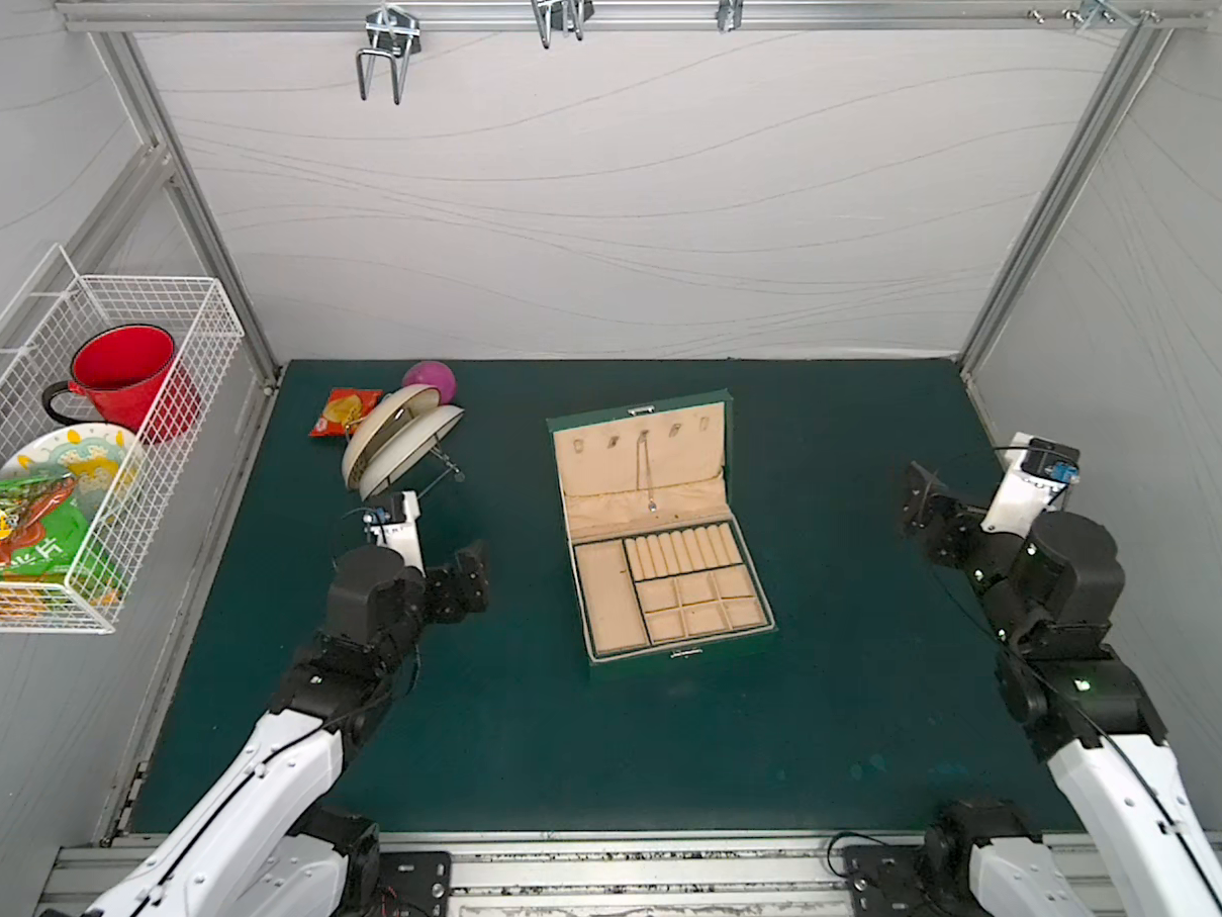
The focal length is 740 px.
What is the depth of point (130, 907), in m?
0.428
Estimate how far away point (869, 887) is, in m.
0.751
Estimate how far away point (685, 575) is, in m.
0.926
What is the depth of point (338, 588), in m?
0.616
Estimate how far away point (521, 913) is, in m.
0.740
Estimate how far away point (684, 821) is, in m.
0.794
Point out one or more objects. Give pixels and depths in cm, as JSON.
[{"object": "silver jewelry chain", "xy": [653, 510], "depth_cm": 96.5}, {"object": "white wire basket", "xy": [129, 371], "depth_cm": 67.3}, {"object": "red mug", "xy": [132, 378], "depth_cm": 66.6}, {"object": "pink ball", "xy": [435, 374], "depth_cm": 114.5}, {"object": "red snack packet", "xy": [344, 409], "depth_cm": 114.8}, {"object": "cream plate front", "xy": [434, 430], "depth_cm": 91.4}]
